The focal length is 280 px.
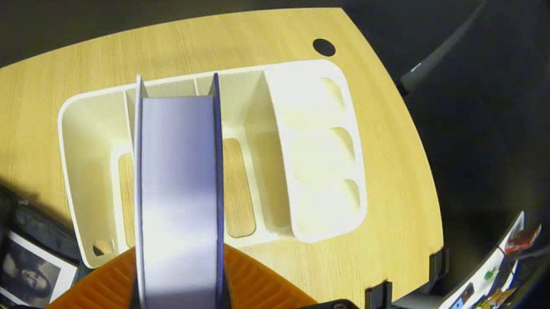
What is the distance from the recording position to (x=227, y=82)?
30.2 centimetres

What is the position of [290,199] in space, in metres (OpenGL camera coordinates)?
(0.018, -0.053, -0.287)

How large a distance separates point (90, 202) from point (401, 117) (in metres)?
0.613

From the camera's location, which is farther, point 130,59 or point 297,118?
point 130,59

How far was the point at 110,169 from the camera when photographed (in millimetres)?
381

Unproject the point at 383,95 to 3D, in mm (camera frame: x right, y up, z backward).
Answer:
(254, 138, -565)

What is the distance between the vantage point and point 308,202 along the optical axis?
29.9 cm

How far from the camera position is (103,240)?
318 millimetres

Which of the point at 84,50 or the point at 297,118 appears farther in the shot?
the point at 84,50

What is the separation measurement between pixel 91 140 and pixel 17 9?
316 mm

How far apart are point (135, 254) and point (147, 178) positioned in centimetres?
5.4

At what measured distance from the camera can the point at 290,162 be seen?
0.966 ft

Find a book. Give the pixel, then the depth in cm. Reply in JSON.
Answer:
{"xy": [31, 275], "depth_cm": 26.4}

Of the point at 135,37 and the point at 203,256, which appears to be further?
the point at 135,37

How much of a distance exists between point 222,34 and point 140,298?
56.3 cm

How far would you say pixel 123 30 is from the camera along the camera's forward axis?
45.7 centimetres

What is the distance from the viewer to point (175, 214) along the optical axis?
0.358ft

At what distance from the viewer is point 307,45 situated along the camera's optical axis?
55.8cm
